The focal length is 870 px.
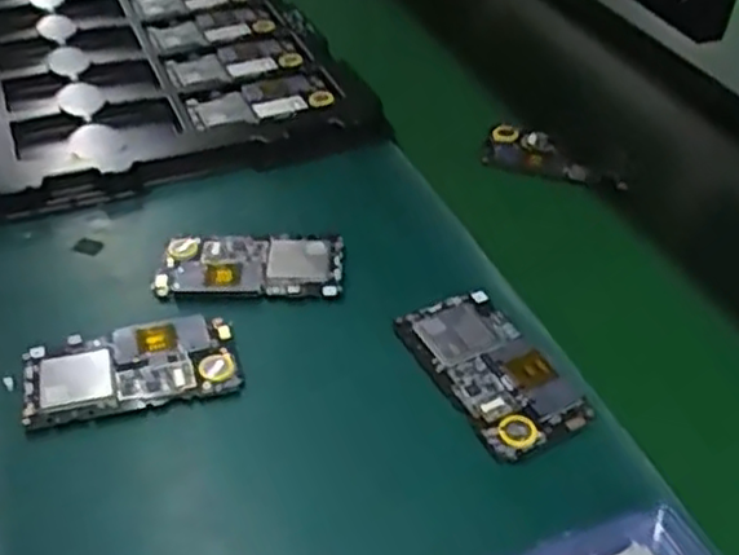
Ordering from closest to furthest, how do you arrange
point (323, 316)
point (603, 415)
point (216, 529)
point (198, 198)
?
point (216, 529), point (603, 415), point (323, 316), point (198, 198)

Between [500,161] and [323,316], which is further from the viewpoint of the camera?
[500,161]

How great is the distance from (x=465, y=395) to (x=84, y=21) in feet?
2.06

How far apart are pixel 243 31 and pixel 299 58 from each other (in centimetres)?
9.1

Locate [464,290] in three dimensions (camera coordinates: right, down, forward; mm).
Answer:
(62, 9, 575)

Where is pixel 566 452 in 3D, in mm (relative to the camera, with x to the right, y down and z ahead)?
(107, 95, 474)

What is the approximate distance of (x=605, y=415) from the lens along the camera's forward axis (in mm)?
492

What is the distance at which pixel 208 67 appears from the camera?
0.82 m

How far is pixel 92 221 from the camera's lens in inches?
25.35

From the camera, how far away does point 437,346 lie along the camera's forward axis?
0.54 m

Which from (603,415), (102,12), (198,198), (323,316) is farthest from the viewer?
(102,12)

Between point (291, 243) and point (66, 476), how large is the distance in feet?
0.74

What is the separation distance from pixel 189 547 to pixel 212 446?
6.6 centimetres

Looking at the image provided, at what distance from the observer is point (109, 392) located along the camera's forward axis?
1.647 feet

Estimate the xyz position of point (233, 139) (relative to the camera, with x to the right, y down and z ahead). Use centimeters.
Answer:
(-11.0, -11.1, 70.3)

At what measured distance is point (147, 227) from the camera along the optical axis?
2.105ft

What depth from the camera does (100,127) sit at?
731 mm

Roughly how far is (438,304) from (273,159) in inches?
8.35

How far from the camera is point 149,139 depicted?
2.343 feet

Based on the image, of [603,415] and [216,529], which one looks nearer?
[216,529]

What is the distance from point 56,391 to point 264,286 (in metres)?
0.15

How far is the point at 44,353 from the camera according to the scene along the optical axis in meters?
0.53

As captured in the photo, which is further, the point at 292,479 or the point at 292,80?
the point at 292,80
